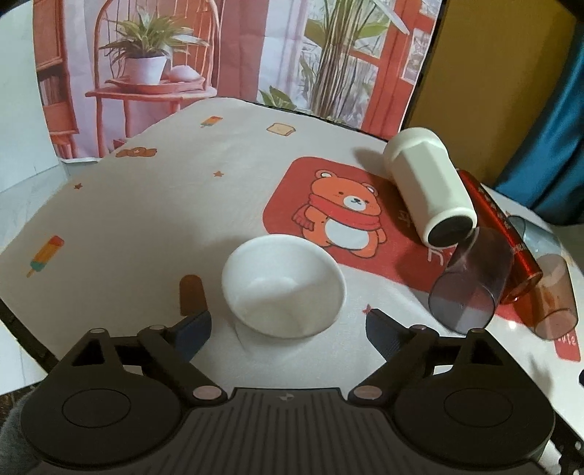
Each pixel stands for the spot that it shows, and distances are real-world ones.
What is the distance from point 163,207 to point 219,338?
14.8 centimetres

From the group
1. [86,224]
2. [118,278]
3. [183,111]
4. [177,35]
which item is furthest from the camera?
[177,35]

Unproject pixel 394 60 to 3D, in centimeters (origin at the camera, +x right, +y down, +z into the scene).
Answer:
(25.5, -44.3, 49.9)

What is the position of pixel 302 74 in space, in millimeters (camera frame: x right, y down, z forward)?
(37, -416, 564)

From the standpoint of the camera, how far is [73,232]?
0.210 meters

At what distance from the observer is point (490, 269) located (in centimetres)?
18.0

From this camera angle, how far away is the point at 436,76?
1.570ft

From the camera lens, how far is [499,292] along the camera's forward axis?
16.9cm

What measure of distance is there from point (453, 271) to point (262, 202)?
0.194 meters

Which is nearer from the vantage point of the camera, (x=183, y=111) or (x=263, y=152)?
(x=263, y=152)

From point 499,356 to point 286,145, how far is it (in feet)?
1.195

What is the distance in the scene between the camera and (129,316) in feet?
0.565

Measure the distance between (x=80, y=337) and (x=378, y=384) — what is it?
20.0cm

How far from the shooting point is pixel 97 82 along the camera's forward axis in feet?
1.868

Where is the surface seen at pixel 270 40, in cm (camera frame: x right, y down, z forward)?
(-4.0, -48.6, 50.7)

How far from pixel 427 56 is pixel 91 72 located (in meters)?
0.941

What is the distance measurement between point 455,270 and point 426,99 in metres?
0.551

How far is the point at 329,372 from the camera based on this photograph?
0.173 meters

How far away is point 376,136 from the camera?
0.656 m

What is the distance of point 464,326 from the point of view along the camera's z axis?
7.48 inches

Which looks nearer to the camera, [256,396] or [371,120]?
[256,396]

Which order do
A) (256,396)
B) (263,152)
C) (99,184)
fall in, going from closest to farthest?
1. (256,396)
2. (99,184)
3. (263,152)

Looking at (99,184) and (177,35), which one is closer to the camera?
(99,184)
